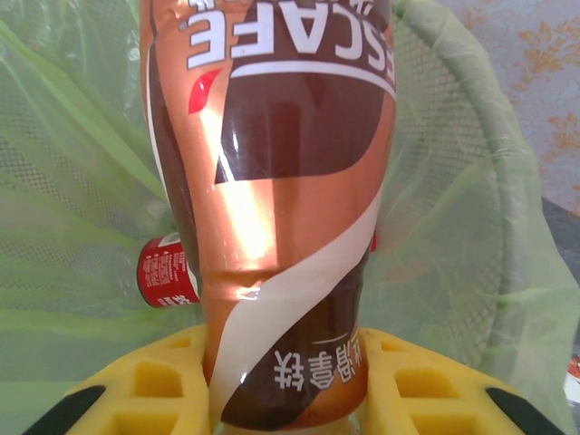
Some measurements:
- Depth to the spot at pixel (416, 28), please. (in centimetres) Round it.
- 15 centimetres
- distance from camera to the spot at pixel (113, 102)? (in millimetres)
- 221 millimetres
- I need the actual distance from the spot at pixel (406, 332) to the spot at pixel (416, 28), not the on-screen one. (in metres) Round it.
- 0.13 metres
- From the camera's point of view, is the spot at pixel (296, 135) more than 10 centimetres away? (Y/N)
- N
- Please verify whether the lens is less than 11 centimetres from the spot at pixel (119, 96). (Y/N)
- N
